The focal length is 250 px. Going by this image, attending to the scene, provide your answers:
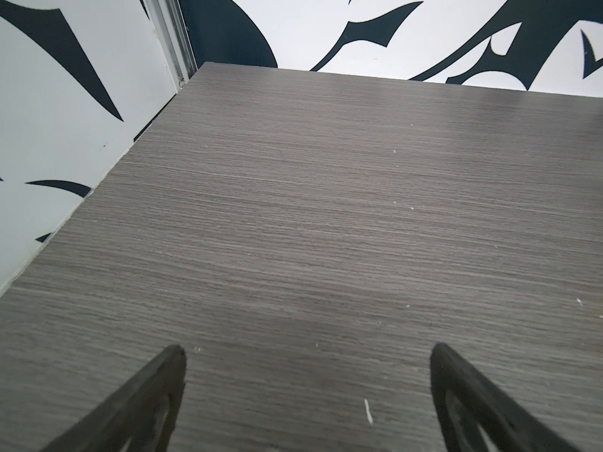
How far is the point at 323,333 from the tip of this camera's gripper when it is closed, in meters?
0.067

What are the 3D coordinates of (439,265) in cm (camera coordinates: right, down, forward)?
(10.3, 2.7, 19.0)

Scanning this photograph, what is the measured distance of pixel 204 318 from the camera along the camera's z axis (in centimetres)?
16.5

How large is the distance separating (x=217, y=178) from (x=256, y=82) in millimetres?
195

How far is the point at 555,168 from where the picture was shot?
0.258m

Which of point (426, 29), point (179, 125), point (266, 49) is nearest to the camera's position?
point (179, 125)

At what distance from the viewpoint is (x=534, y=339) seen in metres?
0.159

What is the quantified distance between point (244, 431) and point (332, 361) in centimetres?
5.6

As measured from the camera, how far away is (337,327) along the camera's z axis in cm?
16.2

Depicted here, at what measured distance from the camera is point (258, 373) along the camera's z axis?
0.480 feet

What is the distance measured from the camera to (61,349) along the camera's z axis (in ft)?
0.504

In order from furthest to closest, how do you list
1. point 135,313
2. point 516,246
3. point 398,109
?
point 398,109, point 516,246, point 135,313

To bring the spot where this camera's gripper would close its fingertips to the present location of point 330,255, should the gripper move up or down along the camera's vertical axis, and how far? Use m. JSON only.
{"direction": "up", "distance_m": 0.027}

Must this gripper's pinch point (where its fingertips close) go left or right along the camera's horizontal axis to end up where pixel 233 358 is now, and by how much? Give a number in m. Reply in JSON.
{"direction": "left", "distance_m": 0.039}

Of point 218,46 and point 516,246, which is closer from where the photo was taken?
point 516,246

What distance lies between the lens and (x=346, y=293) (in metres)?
0.176

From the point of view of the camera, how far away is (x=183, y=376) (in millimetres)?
97

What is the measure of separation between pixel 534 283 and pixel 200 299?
0.235m

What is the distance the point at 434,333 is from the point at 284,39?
1.369 feet

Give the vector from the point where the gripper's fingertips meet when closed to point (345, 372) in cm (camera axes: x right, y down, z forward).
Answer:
(2.6, 3.0, 5.2)

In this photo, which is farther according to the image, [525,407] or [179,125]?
[179,125]

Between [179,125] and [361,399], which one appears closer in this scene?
[361,399]

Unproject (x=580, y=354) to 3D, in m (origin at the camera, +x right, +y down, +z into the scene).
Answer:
(0.169, 0.073, 0.155)

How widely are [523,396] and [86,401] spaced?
23.8 centimetres

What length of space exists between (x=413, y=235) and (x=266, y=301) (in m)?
0.126

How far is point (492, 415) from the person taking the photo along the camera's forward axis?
0.219 ft

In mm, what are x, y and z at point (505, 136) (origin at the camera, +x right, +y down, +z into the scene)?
(237, -97, 292)
